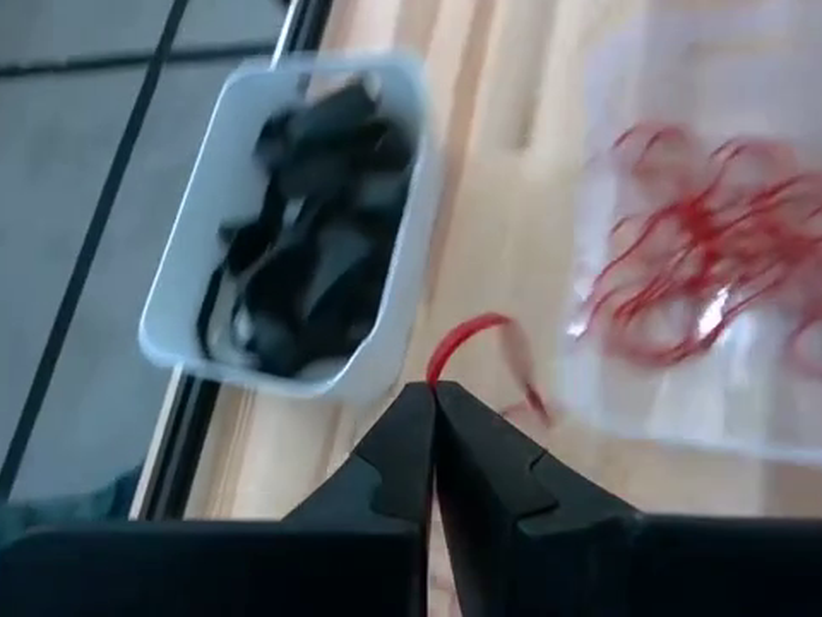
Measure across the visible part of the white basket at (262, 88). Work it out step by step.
Real size ≈ 15.1 cm
Opposite edges: (189, 187), (428, 248)
Size in the image = √((428 − 189)² + (248 − 187)²) = 247 px
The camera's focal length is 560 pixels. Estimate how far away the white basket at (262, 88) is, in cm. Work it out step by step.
Distance = focal length × real size ÷ size in the image = 560 × 15.1 ÷ 247 = 34.2 cm
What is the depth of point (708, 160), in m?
0.309
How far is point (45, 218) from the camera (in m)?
1.926
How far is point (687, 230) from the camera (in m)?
0.300
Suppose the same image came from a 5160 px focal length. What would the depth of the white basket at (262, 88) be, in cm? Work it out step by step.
Distance = focal length × real size ÷ size in the image = 5160 × 15.1 ÷ 247 = 315.4 cm
